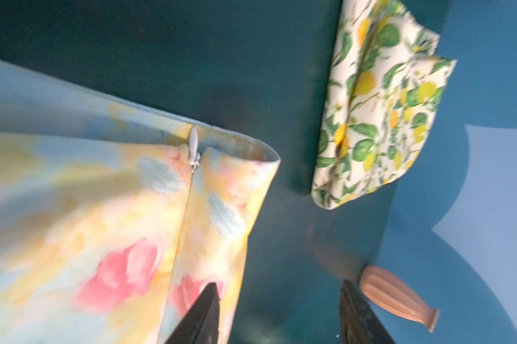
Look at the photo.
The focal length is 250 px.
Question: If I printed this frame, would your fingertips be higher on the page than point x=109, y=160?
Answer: no

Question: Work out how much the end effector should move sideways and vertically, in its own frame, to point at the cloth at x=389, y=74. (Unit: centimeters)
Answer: right: 9.1 cm and up: 4.5 cm

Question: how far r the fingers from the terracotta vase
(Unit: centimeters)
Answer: 44.9 cm

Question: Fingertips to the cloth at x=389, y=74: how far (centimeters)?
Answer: 17.4 cm

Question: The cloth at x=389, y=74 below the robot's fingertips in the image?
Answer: no

